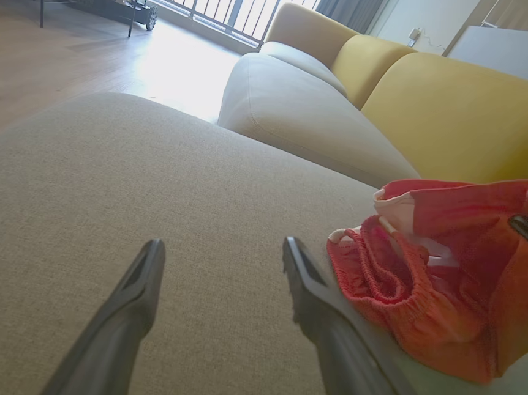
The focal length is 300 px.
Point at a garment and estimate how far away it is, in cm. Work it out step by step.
Pixel: (448, 276)
Edge pixels: (434, 368), (460, 182)
Span in pixels = √((460 - 434)² + (368 - 182)²) = 188 px
Actual span ≈ 14.9 cm
Distance from the camera = focal length × actual span / span in pixels = 300 × 14.9 / 188 = 23.8 cm
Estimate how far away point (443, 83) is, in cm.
103.2
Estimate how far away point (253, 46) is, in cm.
352.9
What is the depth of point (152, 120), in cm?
41.1
